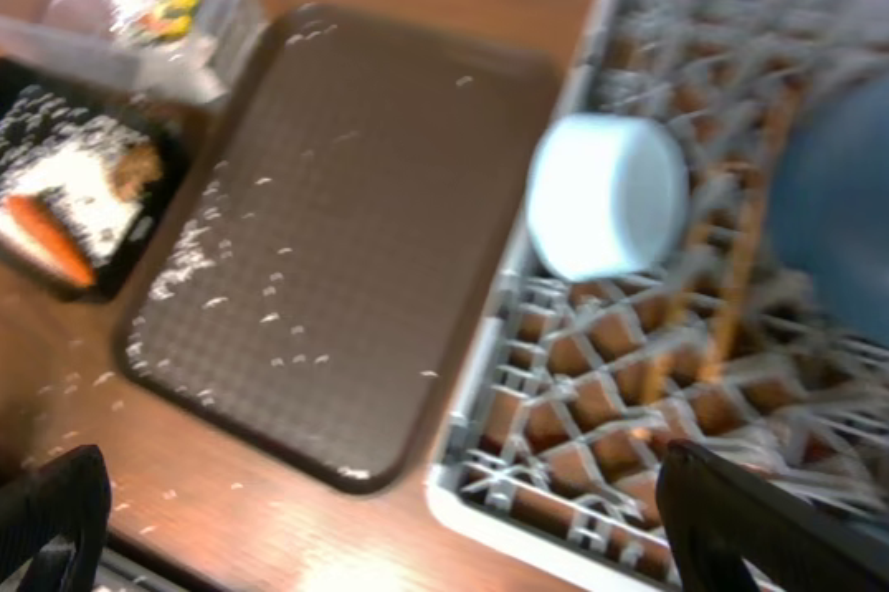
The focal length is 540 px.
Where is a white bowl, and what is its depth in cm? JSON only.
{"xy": [608, 172], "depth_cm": 32.0}
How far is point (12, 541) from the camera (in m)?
0.07
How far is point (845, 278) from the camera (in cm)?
31.0
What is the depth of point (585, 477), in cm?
38.2
